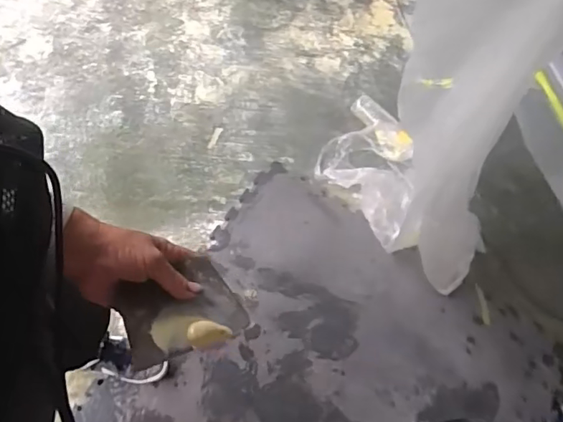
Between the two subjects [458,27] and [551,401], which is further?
[551,401]

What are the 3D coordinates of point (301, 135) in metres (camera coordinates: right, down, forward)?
(0.057, -0.257, 1.799)

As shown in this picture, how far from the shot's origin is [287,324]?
59.31 inches

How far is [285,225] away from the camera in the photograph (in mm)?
1637

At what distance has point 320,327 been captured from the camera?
1.514 metres

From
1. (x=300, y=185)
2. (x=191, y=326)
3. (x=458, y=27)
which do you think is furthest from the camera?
(x=300, y=185)

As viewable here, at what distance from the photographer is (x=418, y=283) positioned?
163.5 cm

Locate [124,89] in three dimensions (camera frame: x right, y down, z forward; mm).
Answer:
(-545, -420, 1733)

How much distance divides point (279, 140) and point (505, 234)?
2.490 feet

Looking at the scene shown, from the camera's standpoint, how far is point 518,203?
1852 mm

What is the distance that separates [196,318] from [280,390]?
3.272 ft

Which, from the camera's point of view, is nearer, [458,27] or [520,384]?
[458,27]

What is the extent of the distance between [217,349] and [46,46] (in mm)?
1230

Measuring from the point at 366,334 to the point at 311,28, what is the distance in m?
1.146

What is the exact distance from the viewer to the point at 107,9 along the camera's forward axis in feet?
6.076

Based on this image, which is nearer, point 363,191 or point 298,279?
point 298,279

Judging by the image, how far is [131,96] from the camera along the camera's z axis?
5.673 ft

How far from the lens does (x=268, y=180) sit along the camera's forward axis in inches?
67.22

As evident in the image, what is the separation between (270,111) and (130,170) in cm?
53.0

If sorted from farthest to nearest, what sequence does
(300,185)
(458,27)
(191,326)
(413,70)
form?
(300,185) > (413,70) > (458,27) > (191,326)

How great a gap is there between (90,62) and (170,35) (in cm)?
31.2

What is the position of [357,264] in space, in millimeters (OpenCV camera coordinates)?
(210, 155, 1622)

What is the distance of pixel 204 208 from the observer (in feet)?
5.317
